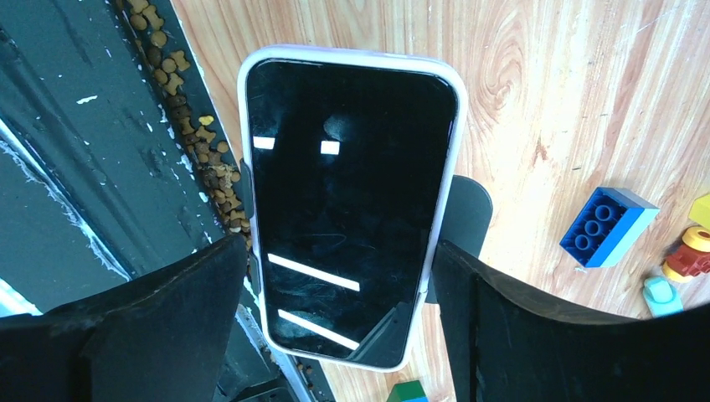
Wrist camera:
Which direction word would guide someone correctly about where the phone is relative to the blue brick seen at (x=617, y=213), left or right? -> Left.
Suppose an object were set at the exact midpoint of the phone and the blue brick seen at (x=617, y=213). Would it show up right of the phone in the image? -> Yes.
